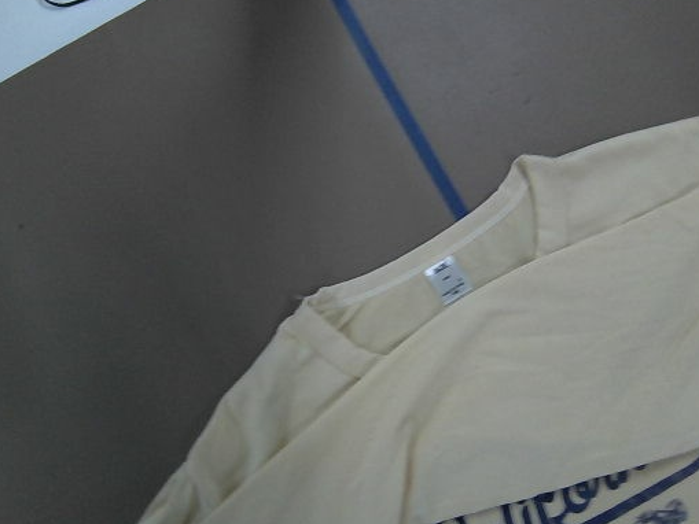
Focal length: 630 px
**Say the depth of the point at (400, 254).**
0.414 m

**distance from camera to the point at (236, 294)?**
0.424 m

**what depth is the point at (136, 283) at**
0.436 m

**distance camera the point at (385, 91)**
0.438 m

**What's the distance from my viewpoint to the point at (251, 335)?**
0.417 m

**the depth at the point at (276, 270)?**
0.424 m

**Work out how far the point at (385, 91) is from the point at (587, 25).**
0.141 m

